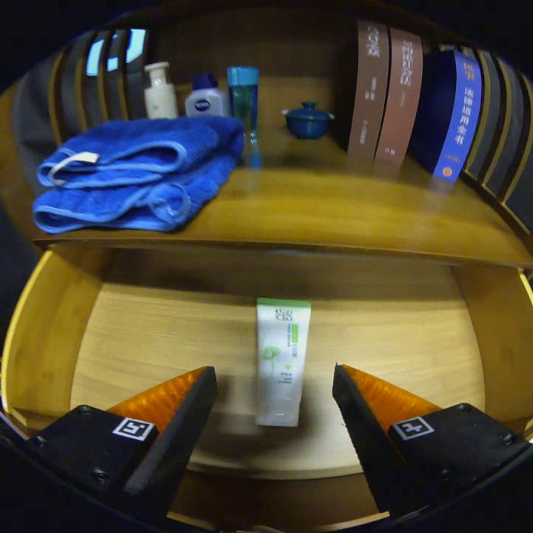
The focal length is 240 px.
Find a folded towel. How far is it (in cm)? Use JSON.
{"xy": [138, 174], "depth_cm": 13.4}
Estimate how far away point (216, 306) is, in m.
0.251
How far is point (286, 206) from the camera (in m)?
0.173
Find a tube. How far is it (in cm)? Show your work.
Location: (281, 359)
Opposite edges: (257, 361), (304, 364)
Size in the image = sqrt((304 - 257)^2 + (364 - 361)^2) = 47 px
Actual size ≈ 4.3 cm
Depth = focal length * actual size / size in the image = 240 * 4.3 / 47 = 22.0 cm
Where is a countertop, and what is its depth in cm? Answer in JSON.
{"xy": [331, 215], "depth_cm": 16.8}
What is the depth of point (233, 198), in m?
0.180
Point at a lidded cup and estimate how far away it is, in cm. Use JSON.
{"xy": [307, 120], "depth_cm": 25.4}
